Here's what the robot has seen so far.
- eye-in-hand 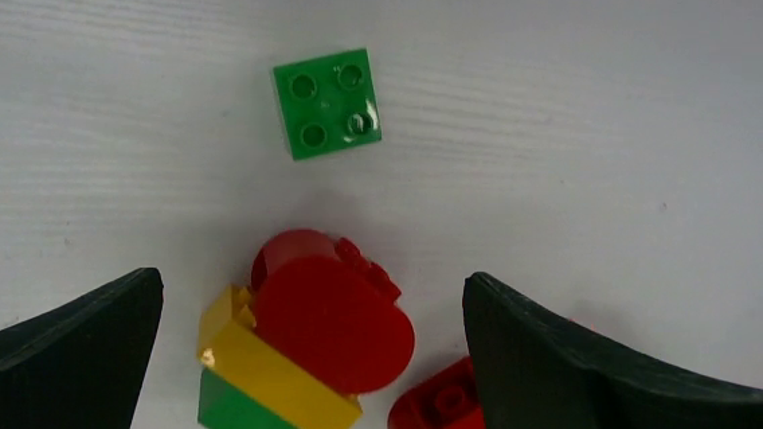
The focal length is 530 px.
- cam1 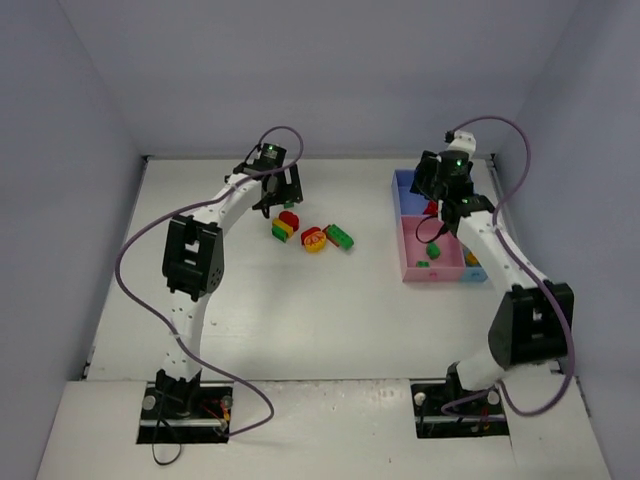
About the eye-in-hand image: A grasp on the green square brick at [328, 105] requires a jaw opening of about 3.1 cm.
